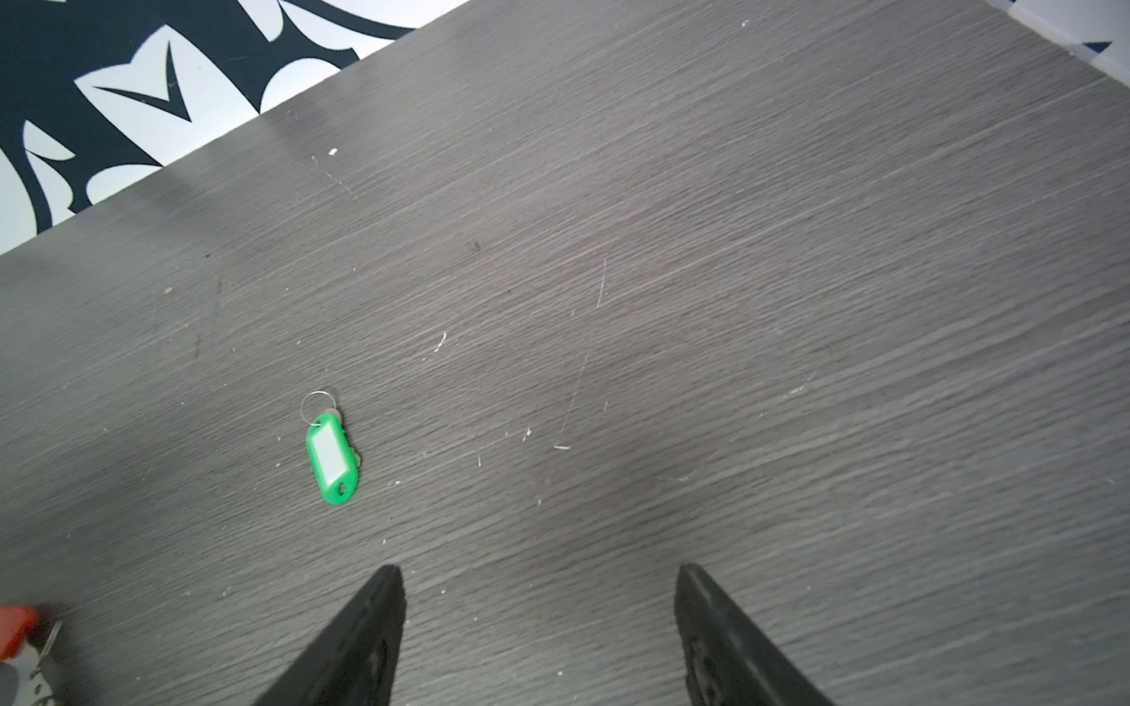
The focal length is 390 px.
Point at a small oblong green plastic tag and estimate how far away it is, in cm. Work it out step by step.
Position in the image: (335, 459)
Opposite edges: (322, 414), (346, 500)
Span in the image = sqrt((346 - 322)**2 + (500 - 414)**2) = 89 px
Real span ~ 4.8 cm
Distance from the camera = focal length * real span / span in the image = 390 * 4.8 / 89 = 21.0 cm
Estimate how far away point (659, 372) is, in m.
0.182
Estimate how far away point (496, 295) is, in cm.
22.4
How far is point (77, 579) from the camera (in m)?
0.230
